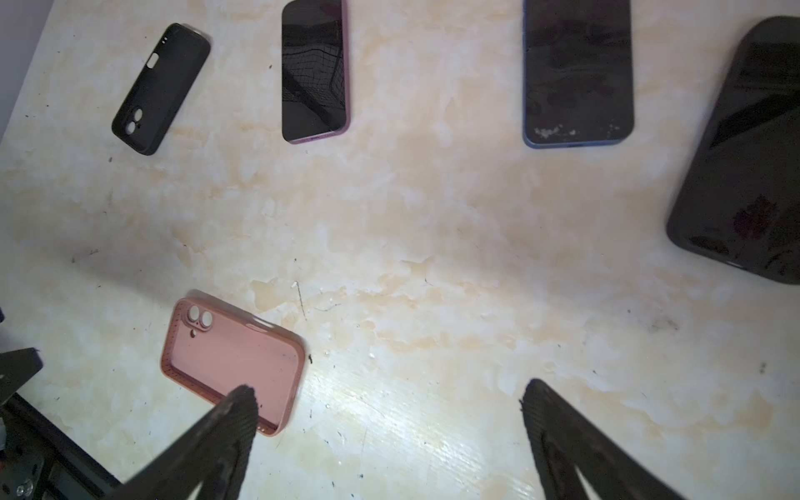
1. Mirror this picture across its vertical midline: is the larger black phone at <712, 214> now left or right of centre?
Left
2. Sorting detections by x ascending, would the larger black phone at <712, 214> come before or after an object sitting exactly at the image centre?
After
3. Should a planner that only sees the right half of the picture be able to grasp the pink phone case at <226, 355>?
No
